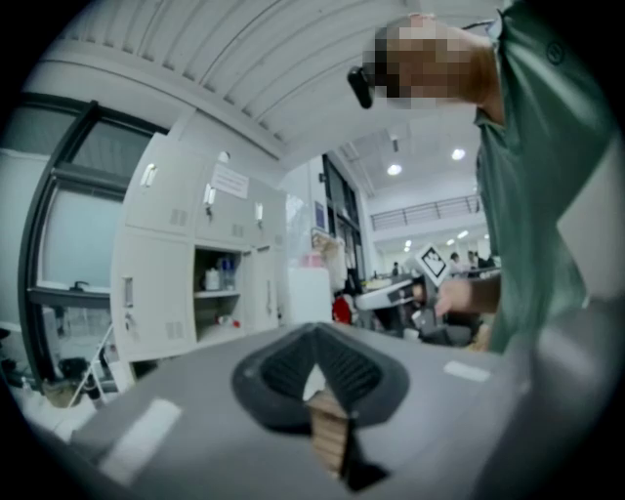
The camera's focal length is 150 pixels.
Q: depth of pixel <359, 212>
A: 18.7 ft.
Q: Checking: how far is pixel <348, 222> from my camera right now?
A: 14.0 ft.
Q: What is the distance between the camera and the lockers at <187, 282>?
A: 1.5 ft.
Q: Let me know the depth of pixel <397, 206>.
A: 18.5 ft.
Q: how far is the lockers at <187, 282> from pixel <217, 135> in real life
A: 4.5 ft.
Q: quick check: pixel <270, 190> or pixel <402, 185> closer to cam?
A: Pixel <270, 190>.
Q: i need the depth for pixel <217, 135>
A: 3.3 ft.
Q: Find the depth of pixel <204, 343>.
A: 1.6 ft.
